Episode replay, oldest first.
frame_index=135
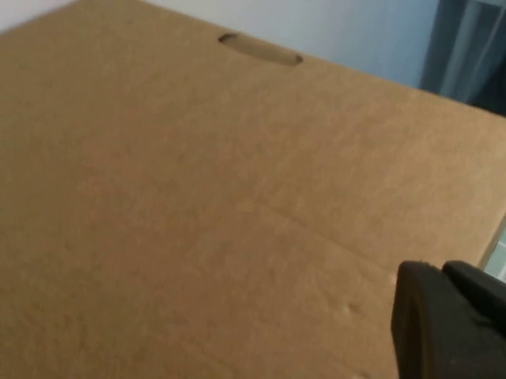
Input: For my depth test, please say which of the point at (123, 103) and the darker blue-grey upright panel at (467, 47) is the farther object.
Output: the darker blue-grey upright panel at (467, 47)
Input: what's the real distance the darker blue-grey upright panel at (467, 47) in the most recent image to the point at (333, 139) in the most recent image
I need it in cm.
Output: 98.1 cm
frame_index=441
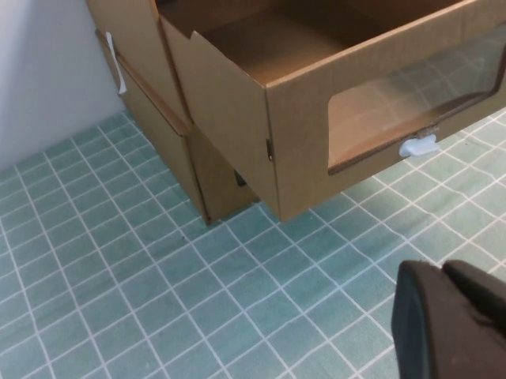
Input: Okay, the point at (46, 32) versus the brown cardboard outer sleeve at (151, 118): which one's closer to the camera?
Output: the brown cardboard outer sleeve at (151, 118)
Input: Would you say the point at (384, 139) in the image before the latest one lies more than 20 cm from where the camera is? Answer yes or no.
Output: yes
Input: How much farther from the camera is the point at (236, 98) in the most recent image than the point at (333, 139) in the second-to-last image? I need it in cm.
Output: 6.7 cm
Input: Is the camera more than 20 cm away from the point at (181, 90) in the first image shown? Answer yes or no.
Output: yes
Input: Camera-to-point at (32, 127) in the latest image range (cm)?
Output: 76.6 cm
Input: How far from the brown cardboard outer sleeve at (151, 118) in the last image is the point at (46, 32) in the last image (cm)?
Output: 24.1 cm
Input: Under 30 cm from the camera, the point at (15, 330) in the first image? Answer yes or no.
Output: yes
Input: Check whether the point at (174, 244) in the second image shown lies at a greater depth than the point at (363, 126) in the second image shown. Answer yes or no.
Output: yes
